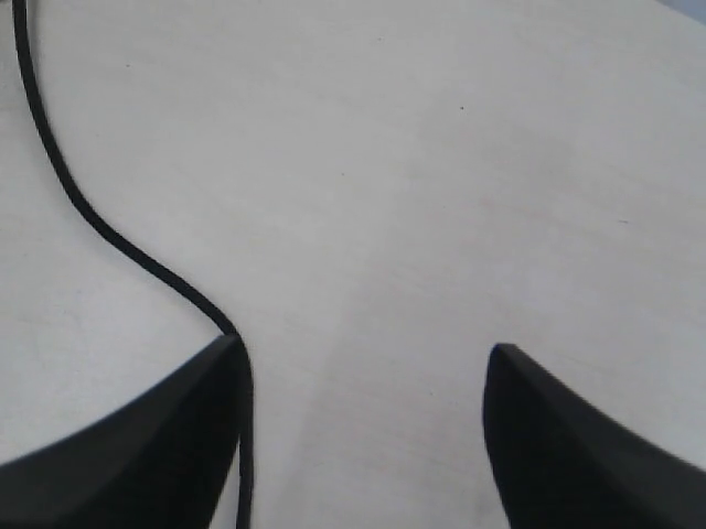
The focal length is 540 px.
Less than 0.2m between the lens and the point at (x=343, y=181)?
no

distance from the point at (x=669, y=483) to the point at (x=629, y=339), in meters?
roughly 0.298m

The point at (x=119, y=467) and the point at (x=353, y=513): which is further from the camera?
the point at (x=353, y=513)

